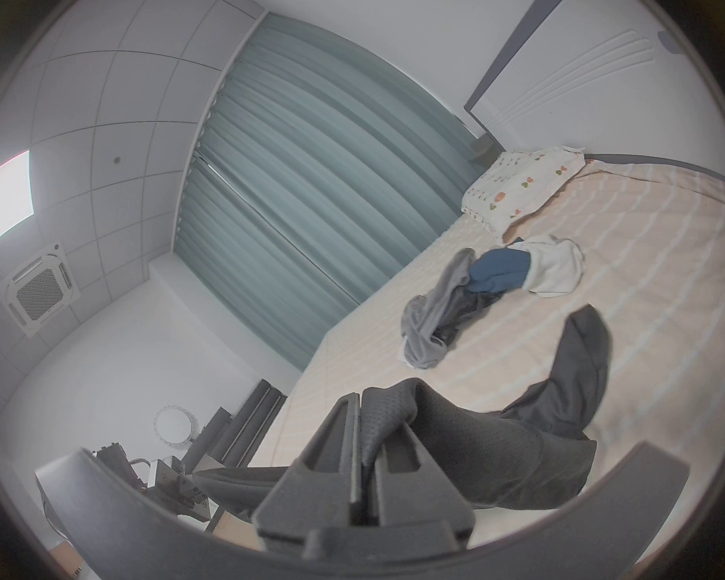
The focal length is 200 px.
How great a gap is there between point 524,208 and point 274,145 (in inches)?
73.82

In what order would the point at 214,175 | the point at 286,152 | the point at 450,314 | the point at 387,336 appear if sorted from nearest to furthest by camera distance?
the point at 450,314, the point at 387,336, the point at 286,152, the point at 214,175

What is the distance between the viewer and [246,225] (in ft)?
6.248

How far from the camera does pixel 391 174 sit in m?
1.401

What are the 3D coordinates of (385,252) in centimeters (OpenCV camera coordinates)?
(19.7, -31.8, 170.3)

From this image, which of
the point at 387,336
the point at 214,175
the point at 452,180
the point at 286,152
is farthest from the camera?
the point at 214,175

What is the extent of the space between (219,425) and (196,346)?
116.1 cm

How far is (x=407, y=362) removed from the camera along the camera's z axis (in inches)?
22.24

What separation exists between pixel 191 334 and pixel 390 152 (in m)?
3.272

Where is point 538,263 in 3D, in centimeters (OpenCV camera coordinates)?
(32.6, -4.9, 30.4)

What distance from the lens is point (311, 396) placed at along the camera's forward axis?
3.232 feet

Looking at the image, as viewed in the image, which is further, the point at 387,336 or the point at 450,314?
the point at 387,336

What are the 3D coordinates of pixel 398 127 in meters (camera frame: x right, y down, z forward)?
(0.266, -1.184, 1.225)

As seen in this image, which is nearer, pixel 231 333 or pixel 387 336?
pixel 387 336

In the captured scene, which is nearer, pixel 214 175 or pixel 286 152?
pixel 286 152

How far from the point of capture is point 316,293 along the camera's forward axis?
6.862ft

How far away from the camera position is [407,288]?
41.59 inches

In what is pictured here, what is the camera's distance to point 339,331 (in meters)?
1.538

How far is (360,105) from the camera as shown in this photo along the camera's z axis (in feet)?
3.907

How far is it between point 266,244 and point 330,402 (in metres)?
1.729

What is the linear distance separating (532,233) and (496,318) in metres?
0.296

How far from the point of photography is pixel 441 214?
4.757ft

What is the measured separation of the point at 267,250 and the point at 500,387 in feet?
7.124
